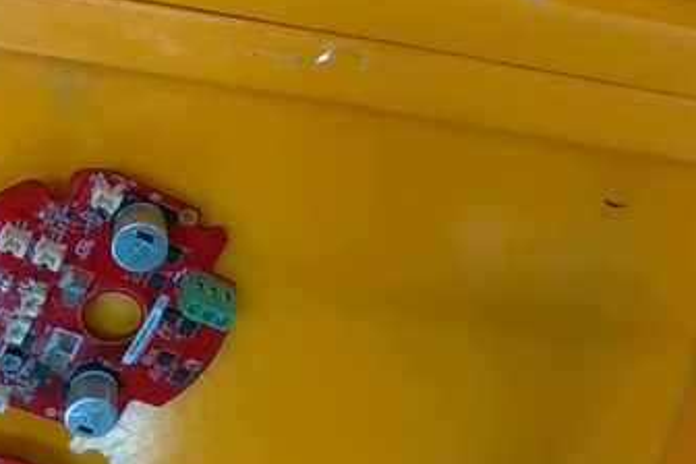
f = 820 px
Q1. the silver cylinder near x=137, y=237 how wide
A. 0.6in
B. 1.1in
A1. A.

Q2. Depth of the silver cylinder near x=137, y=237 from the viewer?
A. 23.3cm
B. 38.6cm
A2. A.

